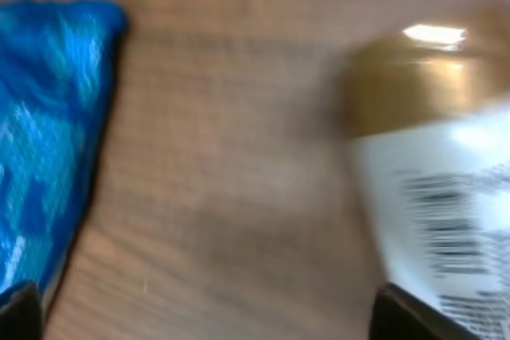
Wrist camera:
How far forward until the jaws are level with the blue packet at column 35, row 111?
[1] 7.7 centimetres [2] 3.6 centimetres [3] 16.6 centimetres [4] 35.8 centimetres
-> 1
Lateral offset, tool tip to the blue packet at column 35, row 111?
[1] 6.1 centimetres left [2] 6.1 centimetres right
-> 1
